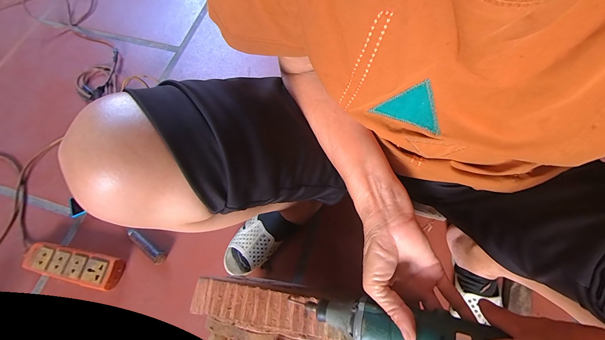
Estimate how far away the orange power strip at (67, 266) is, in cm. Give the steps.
Opposite edges: (24, 254), (121, 277)
Physical span ≈ 20.7 cm
Apparent span = √((121 − 24)² + (277 − 254)²) = 100 px
Focal length ≈ 270 px
Distance = focal length × physical span ÷ apparent span = 270 × 20.7 ÷ 100 = 55.9 cm
